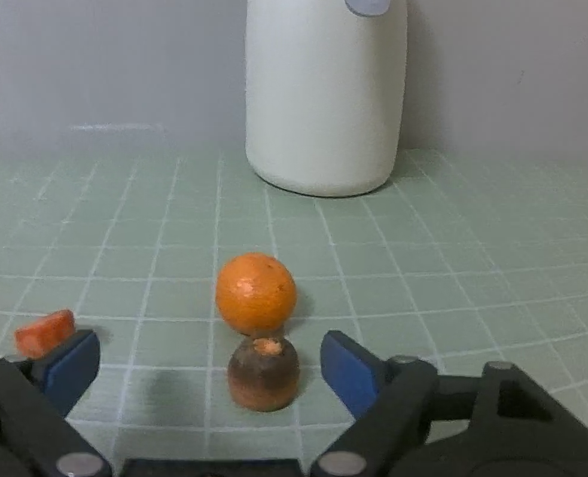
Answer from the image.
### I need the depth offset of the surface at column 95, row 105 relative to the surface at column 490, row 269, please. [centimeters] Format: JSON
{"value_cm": 12.6}

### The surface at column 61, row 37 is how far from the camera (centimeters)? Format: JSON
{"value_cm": 35.6}

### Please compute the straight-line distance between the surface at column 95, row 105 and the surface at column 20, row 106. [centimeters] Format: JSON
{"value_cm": 8.7}

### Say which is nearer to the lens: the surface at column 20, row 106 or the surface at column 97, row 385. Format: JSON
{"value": "surface at column 97, row 385"}

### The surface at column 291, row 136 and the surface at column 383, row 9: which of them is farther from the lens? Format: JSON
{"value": "surface at column 291, row 136"}

